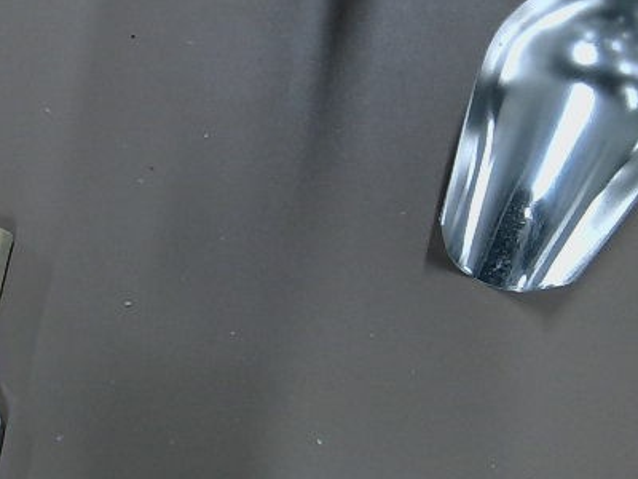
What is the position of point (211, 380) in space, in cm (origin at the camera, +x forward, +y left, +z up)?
(36.3, 5.4, -7.1)

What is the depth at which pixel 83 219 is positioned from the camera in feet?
1.226

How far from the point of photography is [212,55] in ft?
1.285

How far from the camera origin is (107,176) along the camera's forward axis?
1.240 feet

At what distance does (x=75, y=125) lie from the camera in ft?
1.253

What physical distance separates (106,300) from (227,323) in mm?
63

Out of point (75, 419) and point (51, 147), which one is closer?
point (75, 419)

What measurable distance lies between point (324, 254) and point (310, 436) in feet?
0.299

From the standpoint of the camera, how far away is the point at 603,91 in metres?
0.366

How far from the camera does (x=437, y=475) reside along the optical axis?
0.361m

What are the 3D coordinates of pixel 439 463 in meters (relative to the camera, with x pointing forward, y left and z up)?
(0.362, -0.058, -0.109)

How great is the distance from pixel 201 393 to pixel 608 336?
0.202 meters

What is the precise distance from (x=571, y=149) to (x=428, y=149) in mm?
68

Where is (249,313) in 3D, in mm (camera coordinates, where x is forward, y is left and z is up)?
(370, 35, -37)

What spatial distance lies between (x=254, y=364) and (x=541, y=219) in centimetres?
15.5

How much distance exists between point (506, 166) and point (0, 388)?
272 millimetres

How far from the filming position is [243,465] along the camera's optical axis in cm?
35.7

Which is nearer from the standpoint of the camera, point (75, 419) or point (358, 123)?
point (75, 419)

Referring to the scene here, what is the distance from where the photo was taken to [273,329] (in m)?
0.369

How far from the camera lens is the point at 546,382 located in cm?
37.1

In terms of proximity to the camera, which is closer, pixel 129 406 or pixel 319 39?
pixel 129 406
